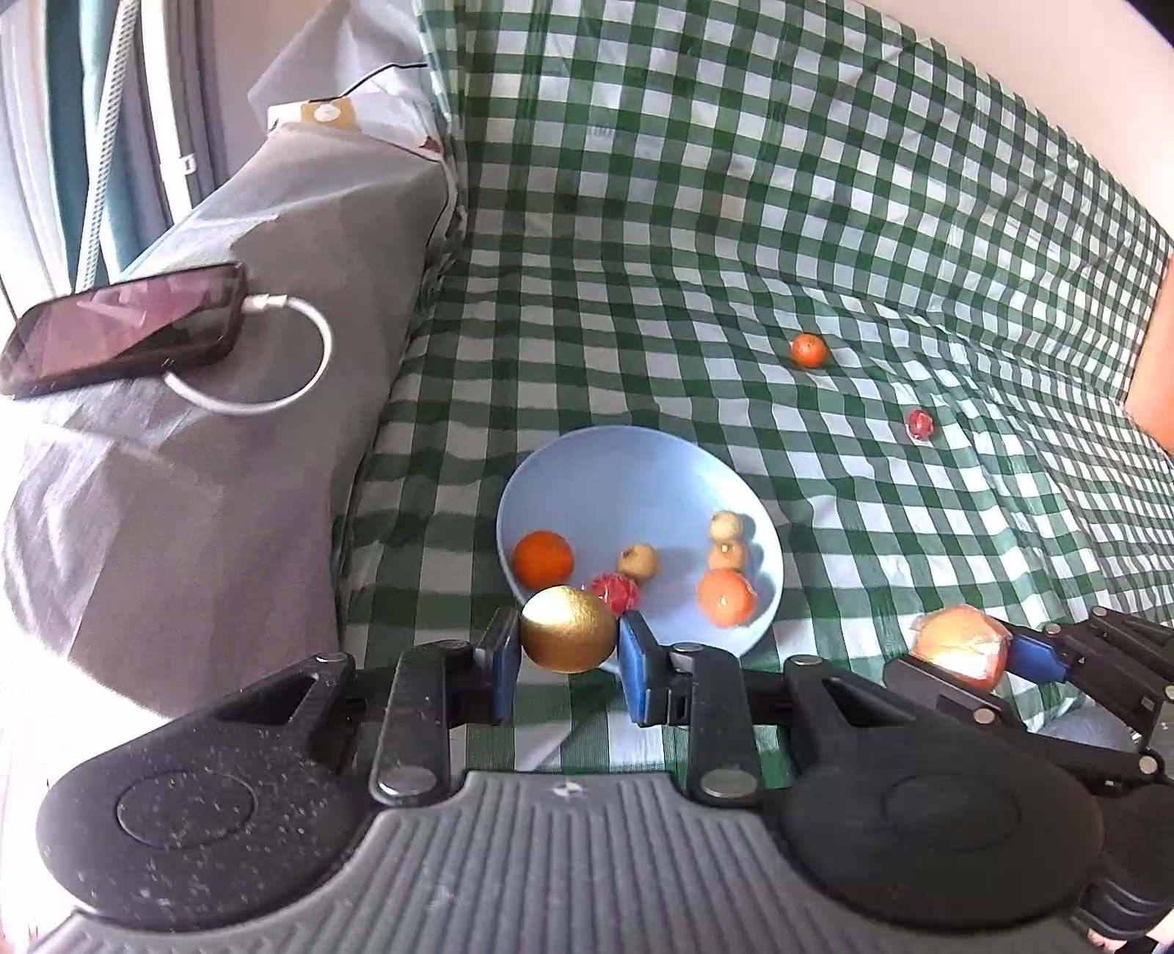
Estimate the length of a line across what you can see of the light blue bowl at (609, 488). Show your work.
Real size ≈ 19.4 cm
Edges: (503, 492), (783, 573)
Size in the image = sqrt((783 - 503)^2 + (573 - 492)^2) = 291 px
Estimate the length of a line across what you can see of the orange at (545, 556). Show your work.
Real size ≈ 3.6 cm
Edges: (520, 581), (564, 538)
Size in the image = sqrt((564 - 520)^2 + (581 - 538)^2) = 62 px
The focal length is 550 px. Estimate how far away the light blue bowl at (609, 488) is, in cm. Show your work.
Distance = focal length * real size / size in the image = 550 * 19.4 / 291 = 36.7 cm
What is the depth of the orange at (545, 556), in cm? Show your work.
Distance = focal length * real size / size in the image = 550 * 3.6 / 62 = 31.9 cm
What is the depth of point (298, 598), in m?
0.224
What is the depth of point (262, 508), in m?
0.214
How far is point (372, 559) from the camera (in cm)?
32.2
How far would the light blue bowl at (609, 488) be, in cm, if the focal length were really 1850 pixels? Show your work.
Distance = focal length * real size / size in the image = 1850 * 19.4 / 291 = 123.3 cm
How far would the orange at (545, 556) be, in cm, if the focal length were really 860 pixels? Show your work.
Distance = focal length * real size / size in the image = 860 * 3.6 / 62 = 49.9 cm
